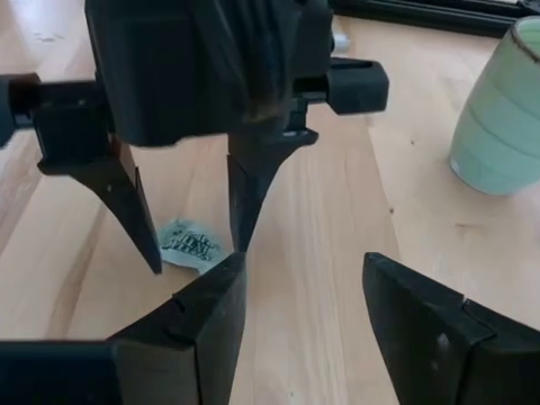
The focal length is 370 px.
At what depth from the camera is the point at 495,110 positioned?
9.24 inches

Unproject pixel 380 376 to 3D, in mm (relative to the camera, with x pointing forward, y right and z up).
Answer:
(184, 56, -88)

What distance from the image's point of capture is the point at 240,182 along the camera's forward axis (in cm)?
18.1

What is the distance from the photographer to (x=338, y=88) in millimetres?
150

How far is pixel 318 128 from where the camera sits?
0.302 metres

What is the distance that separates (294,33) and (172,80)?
0.032 meters

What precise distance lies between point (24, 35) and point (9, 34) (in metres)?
0.012

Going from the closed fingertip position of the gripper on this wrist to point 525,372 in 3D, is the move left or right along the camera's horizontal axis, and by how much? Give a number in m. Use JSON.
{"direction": "right", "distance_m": 0.024}

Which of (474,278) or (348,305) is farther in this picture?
(474,278)

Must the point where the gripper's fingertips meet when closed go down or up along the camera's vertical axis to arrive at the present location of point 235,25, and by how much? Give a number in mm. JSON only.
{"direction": "up", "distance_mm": 59}

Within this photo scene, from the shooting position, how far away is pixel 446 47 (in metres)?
0.432

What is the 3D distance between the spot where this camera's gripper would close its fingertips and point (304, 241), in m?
0.121

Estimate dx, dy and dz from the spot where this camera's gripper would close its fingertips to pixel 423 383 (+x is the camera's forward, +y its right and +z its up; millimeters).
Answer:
(-36, 21, -17)

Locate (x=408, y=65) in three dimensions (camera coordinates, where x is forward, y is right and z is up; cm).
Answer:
(39.1, 14.9, 14.7)

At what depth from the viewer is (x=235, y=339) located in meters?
0.087

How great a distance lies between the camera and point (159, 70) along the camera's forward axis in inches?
3.38

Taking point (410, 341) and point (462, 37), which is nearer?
point (410, 341)

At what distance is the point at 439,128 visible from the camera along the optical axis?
326 millimetres

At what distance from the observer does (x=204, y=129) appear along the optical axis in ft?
0.326

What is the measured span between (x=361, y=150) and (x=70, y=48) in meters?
0.270

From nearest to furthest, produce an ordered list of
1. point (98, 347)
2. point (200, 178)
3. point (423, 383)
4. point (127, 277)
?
point (98, 347)
point (423, 383)
point (127, 277)
point (200, 178)

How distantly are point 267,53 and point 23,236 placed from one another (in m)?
0.188

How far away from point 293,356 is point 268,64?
0.482 ft

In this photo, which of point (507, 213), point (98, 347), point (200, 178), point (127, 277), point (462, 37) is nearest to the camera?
point (98, 347)

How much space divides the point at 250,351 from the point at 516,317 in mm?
162

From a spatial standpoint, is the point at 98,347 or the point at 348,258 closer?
the point at 98,347

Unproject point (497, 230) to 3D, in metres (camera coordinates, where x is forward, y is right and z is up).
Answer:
(0.260, 0.163, -0.020)
